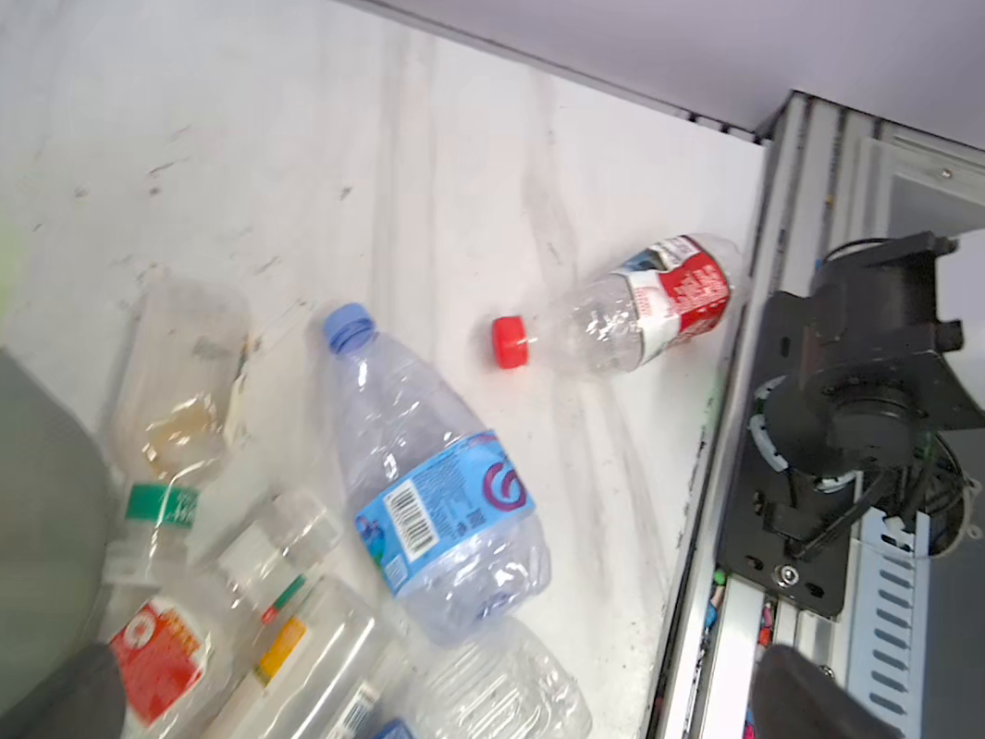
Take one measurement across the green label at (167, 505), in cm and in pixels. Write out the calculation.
Actual size ≈ 3.5 cm
Edges: (128, 499), (195, 510)
Size in the image = √((195 − 128)² + (510 − 499)²) = 68 px
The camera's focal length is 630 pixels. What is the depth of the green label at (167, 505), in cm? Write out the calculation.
Distance = focal length × actual size / size in the image = 630 × 3.5 / 68 = 32.4 cm
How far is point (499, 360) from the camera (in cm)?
40.5
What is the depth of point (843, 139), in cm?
54.2
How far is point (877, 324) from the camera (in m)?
0.291
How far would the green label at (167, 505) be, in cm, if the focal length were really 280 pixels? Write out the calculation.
Distance = focal length × actual size / size in the image = 280 × 3.5 / 68 = 14.4 cm
